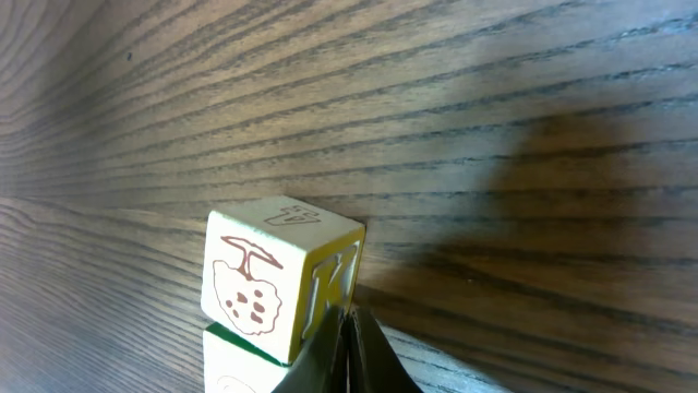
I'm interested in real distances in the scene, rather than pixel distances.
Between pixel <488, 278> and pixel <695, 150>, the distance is 1.8 in.
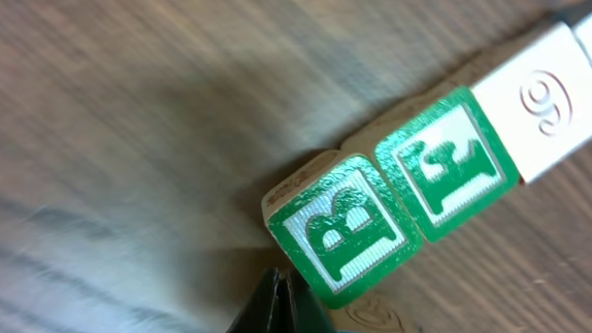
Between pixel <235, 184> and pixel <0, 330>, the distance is 3.5 in.
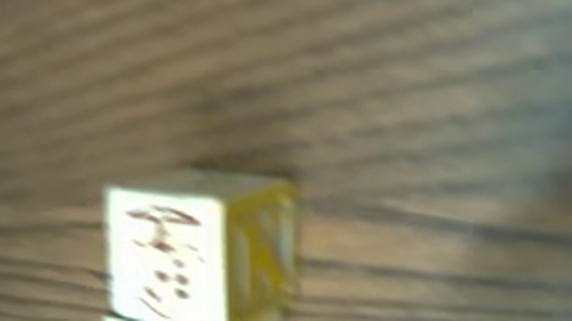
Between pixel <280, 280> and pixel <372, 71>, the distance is 2.0 in.
